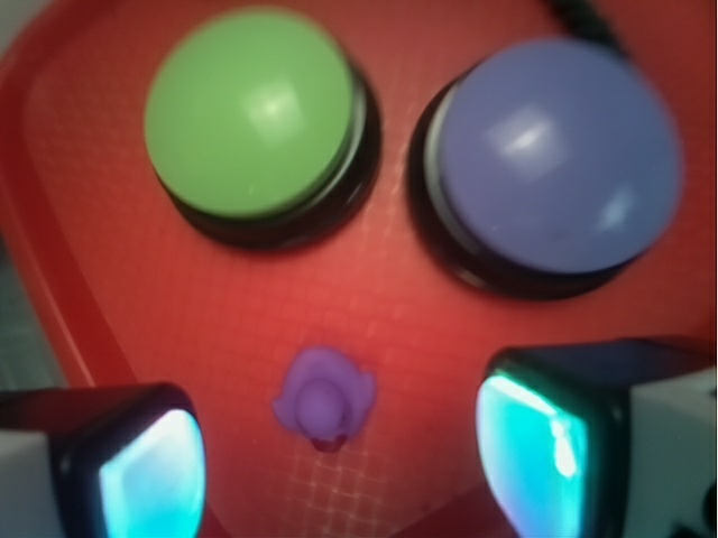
What's the camera's distance to the small purple duck at <323, 400> (inches)? No need to be exact. Just the number.
Answer: 5
How much more distant than point <531, 205> is point <68, 201> (inches)? No need to be exact. Just the number.
Answer: 2
how far away is point <254, 232> from the camera in this shot
[inches] No need to be exact. Just the number.
Answer: 5
What's the depth to point <274, 81> (inches)? No need to be exact. Just the number.
Answer: 5
Give the 3D distance separating point <275, 72> and point <697, 113>. [inches] No need to be exact. Just the number.
Answer: 6
Point <275, 72> is less than 6 in from camera, true?
Answer: yes
Estimate the camera's range to point <351, 506>. [inches] No need to be exact. Just the number.
Answer: 5
